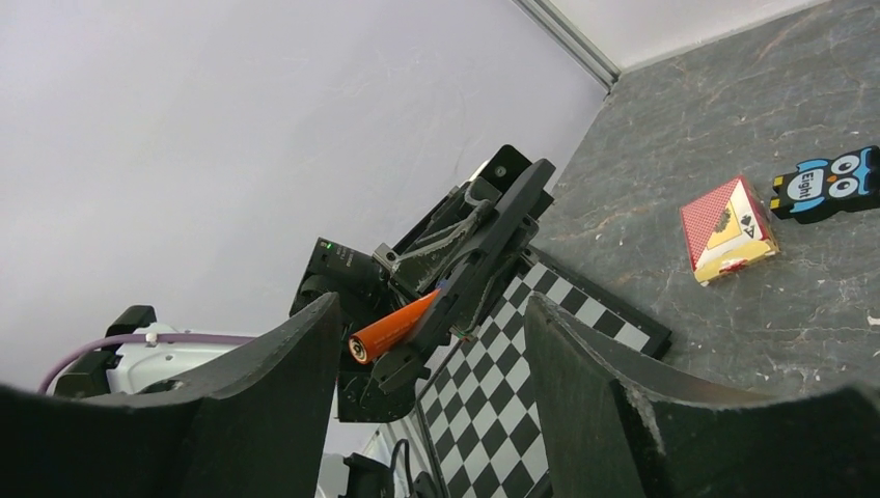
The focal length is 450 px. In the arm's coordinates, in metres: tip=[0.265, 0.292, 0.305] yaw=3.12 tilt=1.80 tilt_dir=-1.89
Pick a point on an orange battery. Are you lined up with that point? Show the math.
Orange battery: pixel (386, 332)
Going straight down, the gripper lands: below the picture
Offset right in the picture ≈ -0.072 m
Offset up in the picture ≈ 0.068 m
Picture right, in the arm's axes = (cos(yaw), sin(yaw)) = (cos(3.12), sin(3.12)) = (-1.000, 0.022)
Picture up, in the arm's axes = (-sin(yaw), cos(yaw)) = (-0.022, -1.000)
Move = offset right * picture right + offset up * picture up = -0.072 * (-1.000, 0.022) + 0.068 * (-0.022, -1.000) = (0.071, -0.070) m
Target = tip + move = (0.265, 0.292) + (0.071, -0.070) = (0.336, 0.222) m
Length of the move = sqrt(0.071^2 + (-0.070)^2) = 0.100 m
Lined up (within 0.02 m)? 0.100 >= 0.02, so no
